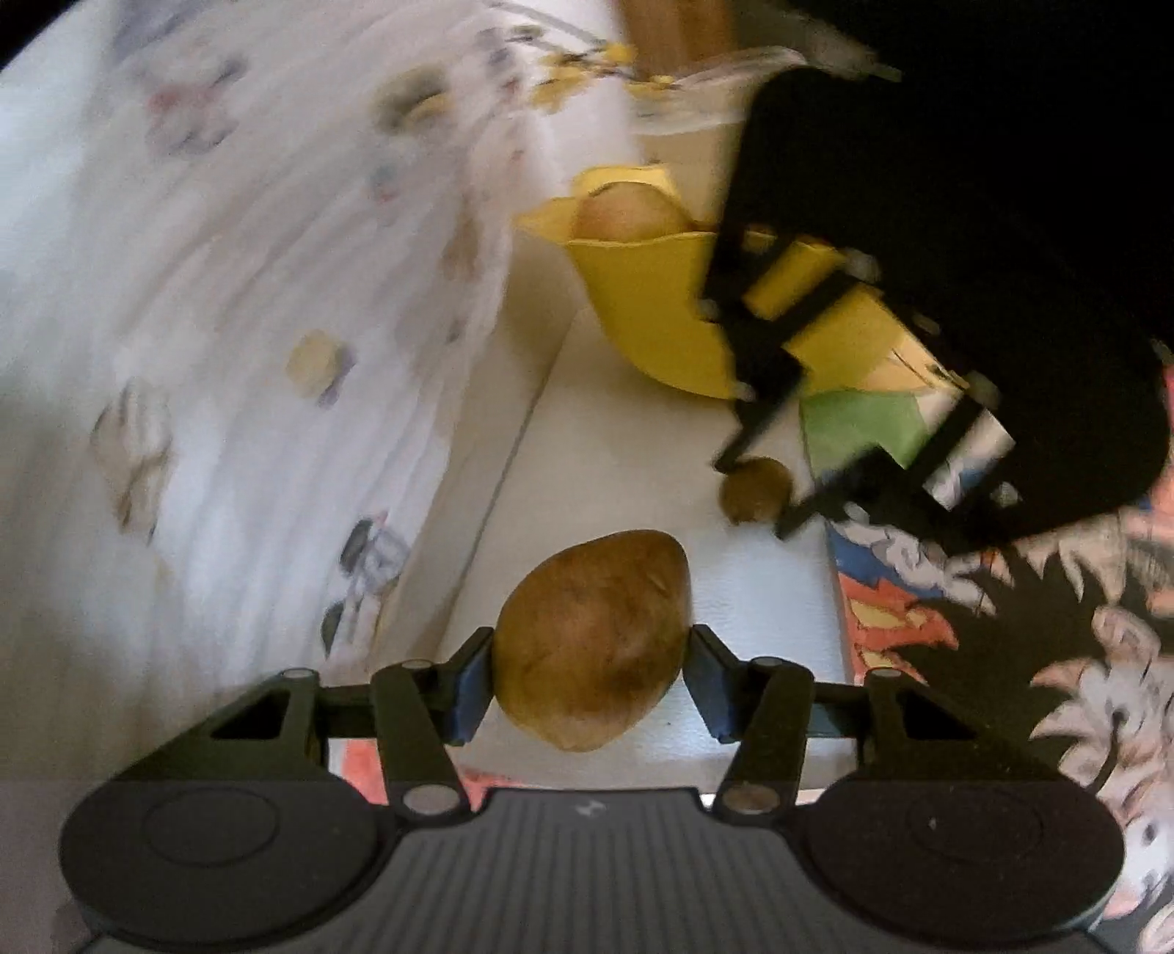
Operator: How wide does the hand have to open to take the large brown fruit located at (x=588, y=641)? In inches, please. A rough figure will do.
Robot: 2 inches
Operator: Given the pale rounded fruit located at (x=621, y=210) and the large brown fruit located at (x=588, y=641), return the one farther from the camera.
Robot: the pale rounded fruit
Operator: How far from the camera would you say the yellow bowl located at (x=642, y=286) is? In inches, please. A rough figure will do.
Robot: 8 inches
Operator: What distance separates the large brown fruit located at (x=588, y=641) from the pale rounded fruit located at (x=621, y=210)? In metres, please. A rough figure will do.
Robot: 0.18 metres
